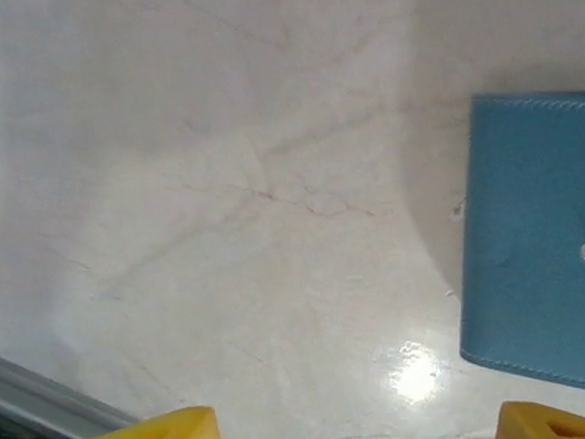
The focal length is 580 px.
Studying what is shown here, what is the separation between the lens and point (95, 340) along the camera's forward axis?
1.138ft

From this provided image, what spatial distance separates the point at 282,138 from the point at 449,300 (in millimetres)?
103

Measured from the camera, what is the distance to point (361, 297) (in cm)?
26.0

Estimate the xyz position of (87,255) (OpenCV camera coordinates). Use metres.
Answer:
(-0.115, 0.020, 0.336)

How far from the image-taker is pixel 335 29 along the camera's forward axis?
0.241 metres

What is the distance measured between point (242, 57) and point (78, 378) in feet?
0.731

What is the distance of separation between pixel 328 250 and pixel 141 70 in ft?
0.426

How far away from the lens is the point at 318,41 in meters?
0.246

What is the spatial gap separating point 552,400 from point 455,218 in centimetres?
8.5

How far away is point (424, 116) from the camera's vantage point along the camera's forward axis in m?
0.231

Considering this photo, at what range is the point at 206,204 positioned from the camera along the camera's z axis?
29.0 centimetres

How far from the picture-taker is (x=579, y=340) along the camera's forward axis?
0.200 metres

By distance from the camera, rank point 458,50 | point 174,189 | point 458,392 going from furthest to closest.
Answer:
point 174,189 → point 458,392 → point 458,50

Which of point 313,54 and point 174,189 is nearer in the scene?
point 313,54

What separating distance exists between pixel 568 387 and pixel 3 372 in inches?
13.59

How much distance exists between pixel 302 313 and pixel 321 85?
10.7 cm

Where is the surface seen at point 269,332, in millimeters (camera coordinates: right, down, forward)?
(-11, 56, 288)

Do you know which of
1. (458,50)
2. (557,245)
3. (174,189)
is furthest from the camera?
(174,189)

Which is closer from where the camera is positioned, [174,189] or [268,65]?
[268,65]

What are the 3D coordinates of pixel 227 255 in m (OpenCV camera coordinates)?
(-0.032, 0.018, 0.290)

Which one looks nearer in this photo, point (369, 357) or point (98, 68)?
point (369, 357)

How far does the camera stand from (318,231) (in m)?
0.264

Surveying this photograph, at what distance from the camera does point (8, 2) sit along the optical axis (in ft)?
1.066
